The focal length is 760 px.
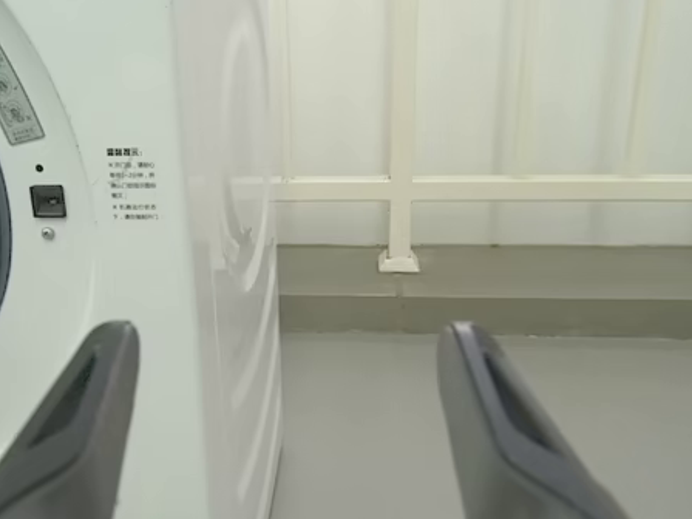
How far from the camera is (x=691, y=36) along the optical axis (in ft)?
4.738

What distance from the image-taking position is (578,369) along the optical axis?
50.77 inches

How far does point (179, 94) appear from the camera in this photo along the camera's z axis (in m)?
0.444

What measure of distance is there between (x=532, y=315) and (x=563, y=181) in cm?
28.9

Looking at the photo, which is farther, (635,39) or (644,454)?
(635,39)

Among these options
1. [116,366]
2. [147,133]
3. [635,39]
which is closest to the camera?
[116,366]

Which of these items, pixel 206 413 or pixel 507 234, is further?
pixel 507 234

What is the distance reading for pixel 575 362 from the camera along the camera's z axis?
1.310 metres

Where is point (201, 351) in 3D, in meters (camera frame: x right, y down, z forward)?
(-0.102, 0.062, 0.511)

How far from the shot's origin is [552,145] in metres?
1.544

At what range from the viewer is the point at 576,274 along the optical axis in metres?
1.484

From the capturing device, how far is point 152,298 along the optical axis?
19.23 inches

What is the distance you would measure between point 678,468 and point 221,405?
71.0cm

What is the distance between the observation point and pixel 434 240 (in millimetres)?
1643

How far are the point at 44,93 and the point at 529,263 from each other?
3.962 ft

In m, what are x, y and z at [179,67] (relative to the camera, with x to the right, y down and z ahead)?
(-0.100, -0.114, 0.440)

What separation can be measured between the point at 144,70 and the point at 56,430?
1.265 feet

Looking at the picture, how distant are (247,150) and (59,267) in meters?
0.259

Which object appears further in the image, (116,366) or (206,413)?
(206,413)

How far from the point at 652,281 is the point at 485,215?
345 millimetres

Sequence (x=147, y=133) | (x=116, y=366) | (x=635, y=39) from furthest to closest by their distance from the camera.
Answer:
(x=635, y=39) → (x=147, y=133) → (x=116, y=366)

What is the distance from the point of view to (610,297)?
4.507 ft

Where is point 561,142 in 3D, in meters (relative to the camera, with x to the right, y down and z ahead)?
(0.409, -0.229, 1.541)
